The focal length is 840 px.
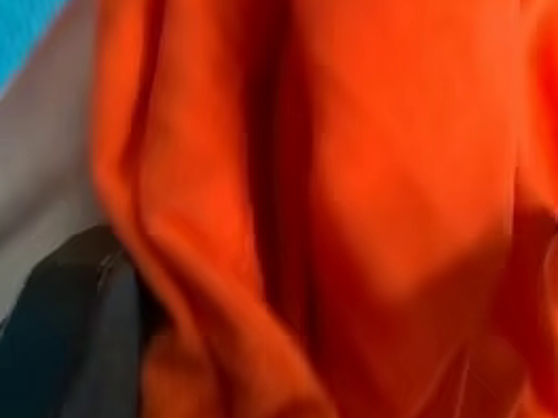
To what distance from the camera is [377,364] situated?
0.284ft

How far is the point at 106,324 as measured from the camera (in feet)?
0.235

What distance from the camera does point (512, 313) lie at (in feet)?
0.317

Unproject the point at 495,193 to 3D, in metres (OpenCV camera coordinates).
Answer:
(0.024, -0.002, 0.091)

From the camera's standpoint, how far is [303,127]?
0.279 feet

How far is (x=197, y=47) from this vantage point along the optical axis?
0.270 feet

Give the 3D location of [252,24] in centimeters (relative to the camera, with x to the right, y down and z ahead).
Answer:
(-0.3, -1.9, 8.4)

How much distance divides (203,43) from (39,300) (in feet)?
0.097

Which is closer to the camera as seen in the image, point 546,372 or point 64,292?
point 64,292

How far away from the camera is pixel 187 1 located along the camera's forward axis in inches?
3.23

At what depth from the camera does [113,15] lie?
0.082 meters

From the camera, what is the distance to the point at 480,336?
0.308ft

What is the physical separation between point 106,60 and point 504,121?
0.141ft

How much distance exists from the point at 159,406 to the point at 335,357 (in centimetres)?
1.8

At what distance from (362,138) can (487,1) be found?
0.83 inches

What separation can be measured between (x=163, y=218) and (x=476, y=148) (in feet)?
0.111

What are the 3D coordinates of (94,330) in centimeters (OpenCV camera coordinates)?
(-1.5, 1.0, 6.9)

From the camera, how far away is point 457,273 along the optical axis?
0.291ft
